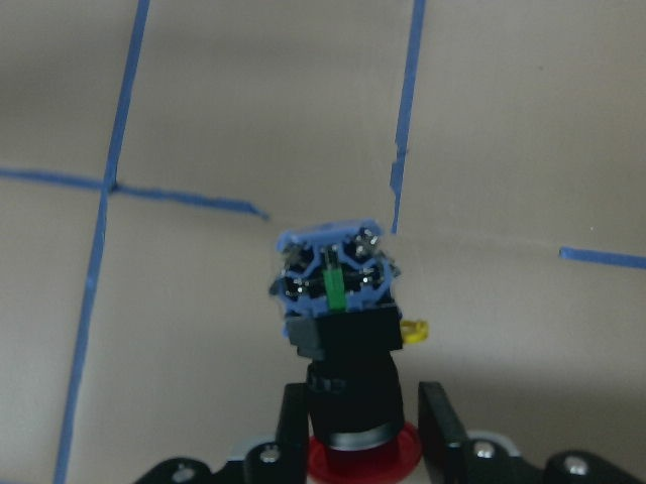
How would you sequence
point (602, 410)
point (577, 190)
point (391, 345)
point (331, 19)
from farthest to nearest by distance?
1. point (331, 19)
2. point (577, 190)
3. point (602, 410)
4. point (391, 345)

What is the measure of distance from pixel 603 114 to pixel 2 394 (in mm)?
552

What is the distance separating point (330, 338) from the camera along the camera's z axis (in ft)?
0.441

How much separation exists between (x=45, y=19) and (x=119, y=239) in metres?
0.222

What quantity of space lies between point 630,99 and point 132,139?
16.96 inches

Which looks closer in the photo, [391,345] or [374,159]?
[391,345]

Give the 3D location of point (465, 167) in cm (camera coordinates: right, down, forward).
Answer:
(11.7, -6.2, 39.4)

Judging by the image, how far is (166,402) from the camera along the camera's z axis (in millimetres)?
373

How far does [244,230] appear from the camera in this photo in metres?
0.392

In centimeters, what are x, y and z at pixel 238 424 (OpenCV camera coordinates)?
(-7.0, 14.4, 36.8)

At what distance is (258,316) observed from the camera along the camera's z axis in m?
0.380

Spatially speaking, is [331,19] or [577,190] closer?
[577,190]

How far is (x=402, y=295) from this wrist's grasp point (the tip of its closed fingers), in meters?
0.225

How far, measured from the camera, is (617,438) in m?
0.357

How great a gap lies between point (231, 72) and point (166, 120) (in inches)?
2.83

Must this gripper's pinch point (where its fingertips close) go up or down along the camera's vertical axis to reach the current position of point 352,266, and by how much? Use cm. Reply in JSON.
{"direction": "up", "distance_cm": 5.1}

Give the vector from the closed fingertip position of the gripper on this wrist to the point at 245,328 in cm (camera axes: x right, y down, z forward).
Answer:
(-7.8, 1.2, 21.9)

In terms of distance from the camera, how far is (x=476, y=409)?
0.364 metres

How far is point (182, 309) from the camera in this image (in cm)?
38.3

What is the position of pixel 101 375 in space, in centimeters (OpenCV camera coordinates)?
(-18.3, 10.9, 37.7)

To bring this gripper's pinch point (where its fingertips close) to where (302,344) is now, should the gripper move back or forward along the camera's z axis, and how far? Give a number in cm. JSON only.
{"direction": "back", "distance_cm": 2.1}

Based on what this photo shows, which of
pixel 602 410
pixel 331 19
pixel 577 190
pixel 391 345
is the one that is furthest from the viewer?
pixel 331 19

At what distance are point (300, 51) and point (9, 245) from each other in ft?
0.988

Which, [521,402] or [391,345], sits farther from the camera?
[521,402]

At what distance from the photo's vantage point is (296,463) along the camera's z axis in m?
0.110

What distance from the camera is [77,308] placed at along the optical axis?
0.386 meters

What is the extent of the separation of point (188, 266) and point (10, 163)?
186 mm
